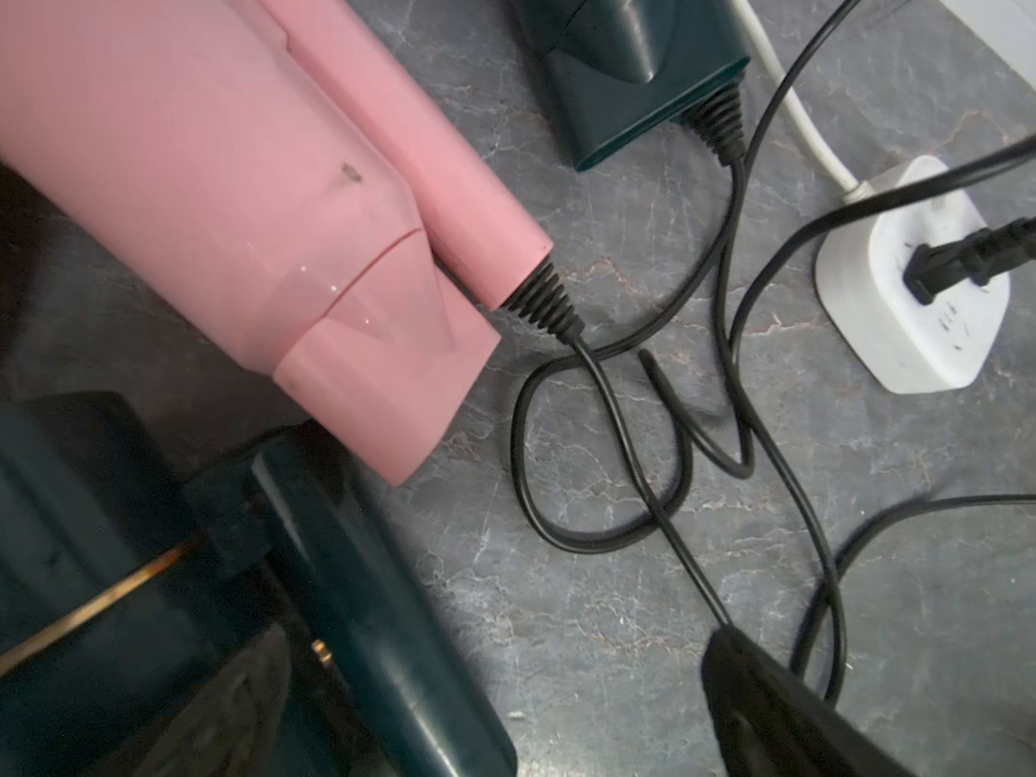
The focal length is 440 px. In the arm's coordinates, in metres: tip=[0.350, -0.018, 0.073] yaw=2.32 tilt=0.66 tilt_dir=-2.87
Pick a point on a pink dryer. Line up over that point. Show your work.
Pink dryer: at (217, 201)
Going straight down, the gripper lands at: (437, 562)
Offset right in the picture: about -0.060 m
Offset up in the picture: about 0.087 m
Picture right, in the arm's axes = (cos(yaw), sin(yaw)) = (cos(2.32), sin(2.32)) = (-0.681, 0.732)
Picture up, in the arm's axes = (-sin(yaw), cos(yaw)) = (-0.732, -0.681)
Move = offset right * picture right + offset up * picture up = -0.060 * (-0.681, 0.732) + 0.087 * (-0.732, -0.681) = (-0.023, -0.103) m
Goal = tip + move = (0.350, -0.018) + (-0.023, -0.103) = (0.327, -0.121) m
Length of the move = sqrt((-0.023)^2 + (-0.103)^2) = 0.106 m
Already lined up (within 0.02 m)? 0.106 >= 0.02, so no
